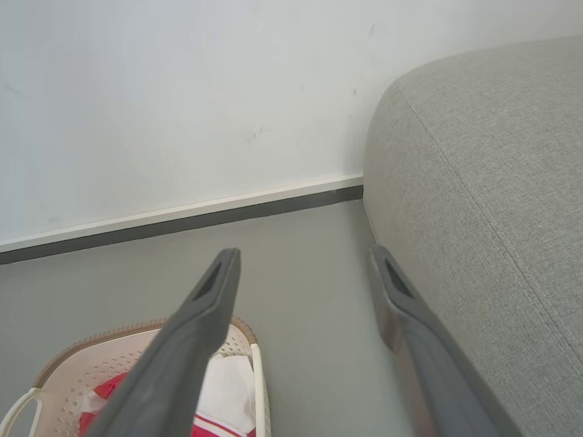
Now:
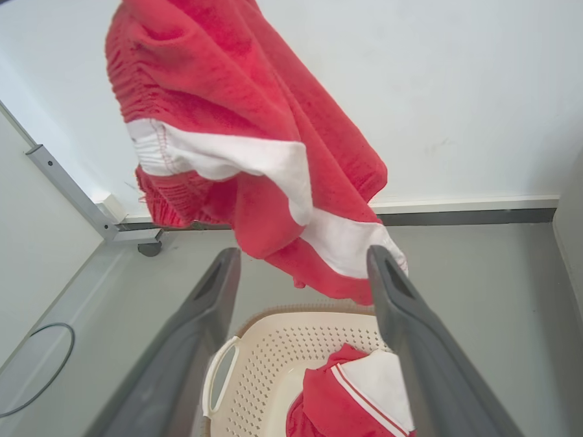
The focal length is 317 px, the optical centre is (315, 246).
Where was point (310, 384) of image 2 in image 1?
hidden
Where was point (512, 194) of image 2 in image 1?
[332, 176]
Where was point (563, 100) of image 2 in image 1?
[351, 84]
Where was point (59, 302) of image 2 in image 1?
out of view
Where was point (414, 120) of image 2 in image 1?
[220, 110]
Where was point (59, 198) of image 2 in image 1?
out of view
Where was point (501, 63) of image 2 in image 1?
[288, 49]
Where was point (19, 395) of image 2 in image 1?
out of view
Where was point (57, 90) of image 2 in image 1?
out of view
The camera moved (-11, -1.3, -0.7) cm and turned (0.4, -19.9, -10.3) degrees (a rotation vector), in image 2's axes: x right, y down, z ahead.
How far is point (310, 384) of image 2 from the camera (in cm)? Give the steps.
Match in image 1: hidden, so can't triangulate
Depth ≈ 51.1 cm
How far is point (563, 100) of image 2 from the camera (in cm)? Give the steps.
Match in image 1: (351, 84)
Lens distortion: too large to triangulate
Depth ≈ 50.7 cm
